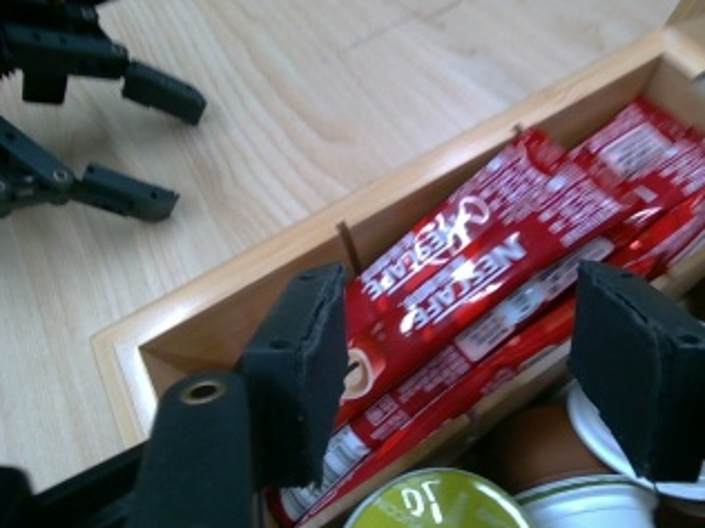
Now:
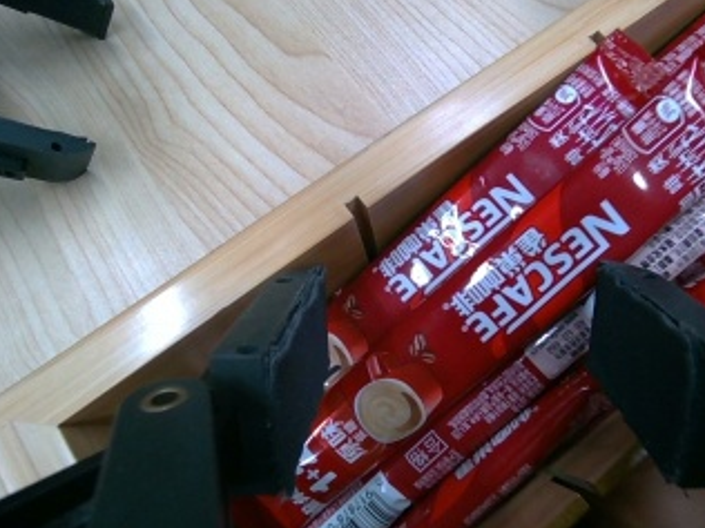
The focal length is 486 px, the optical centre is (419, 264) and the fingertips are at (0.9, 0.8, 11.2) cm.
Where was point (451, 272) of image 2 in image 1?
[406, 280]
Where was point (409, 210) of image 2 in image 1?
[383, 237]
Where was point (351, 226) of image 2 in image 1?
[338, 240]
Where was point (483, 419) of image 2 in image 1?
[423, 388]
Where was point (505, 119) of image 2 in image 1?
[451, 178]
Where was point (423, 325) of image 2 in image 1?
[382, 316]
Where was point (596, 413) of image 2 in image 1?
[501, 383]
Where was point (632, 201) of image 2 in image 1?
[530, 238]
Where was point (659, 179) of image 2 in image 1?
[548, 224]
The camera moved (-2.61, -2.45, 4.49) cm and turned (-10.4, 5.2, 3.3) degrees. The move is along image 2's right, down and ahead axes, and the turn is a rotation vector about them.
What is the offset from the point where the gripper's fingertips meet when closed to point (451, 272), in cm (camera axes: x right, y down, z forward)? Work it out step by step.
Match in image 1: (406, 280)
Lens distortion: small
Without the rotation = (406, 280) rotated by (10.4, -5.2, -3.3) degrees = (360, 193)
Shift in x = 360 − 451 = -91 px
Pixels from centre = 360 − 419 = -59 px
Depth = (focal length × move right − pixels from centre × move ahead) / shift = (486 × (-2.61) − (-59) × 4.49) / (-91) = (-1268.46 − (-264.91)) / (-91) = -1003.55 / (-91) = 11.0 cm
Right of the camera = (x − centre x) × depth / focal length = (451 − 419) × 11.0 / 486 = 0.7 cm
Down from the camera = (y − centre y) × depth / focal length = (272 − 264) × 11.0 / 486 = 0.2 cm
From the fingertips = (right, down, depth) − fingertips = (0.7, 0.2, 11.0) − (0.9, 0.8, 11.2) = (-0.2, -0.6, -0.2) cm
If I closed now, would that point be between the fingertips? yes
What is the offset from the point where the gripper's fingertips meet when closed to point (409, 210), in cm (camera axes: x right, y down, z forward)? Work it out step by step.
Match in image 1: (383, 237)
Lens distortion: small
Without the rotation = (383, 237) rotated by (10.4, -5.2, -3.3) degrees = (332, 149)
Shift in x = 332 − 409 = -77 px
Pixels from centre = 332 − 419 = -87 px
Depth = (focal length × move right − pixels from centre × move ahead) / shift = (486 × (-2.61) − (-87) × 4.49) / (-77) = (-1268.46 − (-390.63)) / (-77) = -877.83 / (-77) = 11.4 cm
Right of the camera = (x − centre x) × depth / focal length = (409 − 419) × 11.4 / 486 = -0.2 cm
Down from the camera = (y − centre y) × depth / focal length = (210 − 264) × 11.4 / 486 = -1.3 cm
From the fingertips = (right, down, depth) − fingertips = (-0.2, -1.3, 11.4) − (0.9, 0.8, 11.2) = (-1.1, -2.1, 0.2) cm
If I closed now, would that point be between the fingertips? no
